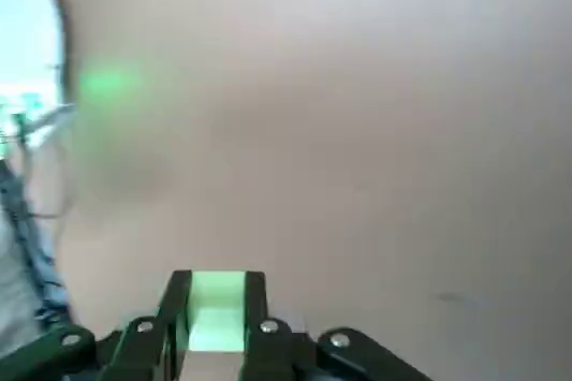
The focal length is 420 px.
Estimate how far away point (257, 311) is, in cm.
11.9
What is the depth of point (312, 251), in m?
0.318
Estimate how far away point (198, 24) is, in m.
0.343
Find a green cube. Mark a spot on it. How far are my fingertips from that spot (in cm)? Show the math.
Where the fingertips would meet: pixel (220, 293), depth ≈ 15.6 cm
Green cube: pixel (217, 322), depth ≈ 13.3 cm
Forward = object depth - fingertip depth = 13.3 - 15.6 = -2.3 cm
Right of the fingertips ≈ 0.0 cm
Down from the fingertips ≈ 0.2 cm
Straight-line distance = √(forward² + right² + down²) = √((-2.3)² + 0.0² + 0.2²) = 2.3 cm
